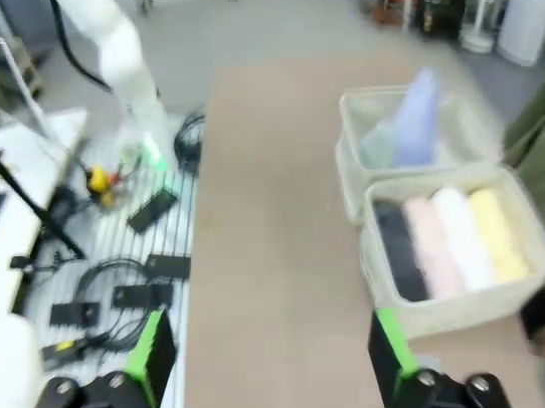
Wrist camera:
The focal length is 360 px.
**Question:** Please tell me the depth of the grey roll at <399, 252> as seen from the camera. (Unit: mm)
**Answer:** 534 mm

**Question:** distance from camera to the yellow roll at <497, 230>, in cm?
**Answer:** 55.7 cm

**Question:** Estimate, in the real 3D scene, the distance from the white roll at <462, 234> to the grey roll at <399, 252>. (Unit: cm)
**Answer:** 12.5 cm

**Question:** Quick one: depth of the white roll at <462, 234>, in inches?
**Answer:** 21.7 in

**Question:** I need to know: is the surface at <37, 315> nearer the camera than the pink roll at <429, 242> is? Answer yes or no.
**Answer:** no

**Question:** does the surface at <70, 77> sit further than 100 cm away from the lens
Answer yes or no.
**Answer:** yes

